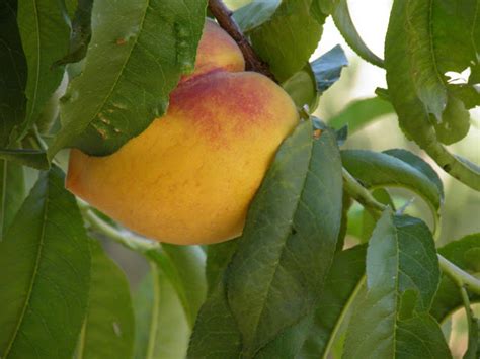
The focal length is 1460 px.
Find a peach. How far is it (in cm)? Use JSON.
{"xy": [194, 153], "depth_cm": 42.9}
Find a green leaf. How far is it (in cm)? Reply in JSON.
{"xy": [390, 174], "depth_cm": 50.7}
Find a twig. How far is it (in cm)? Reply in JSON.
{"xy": [116, 233], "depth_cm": 59.2}
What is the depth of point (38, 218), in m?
0.48
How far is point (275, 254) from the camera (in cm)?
42.8
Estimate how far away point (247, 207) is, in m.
0.44
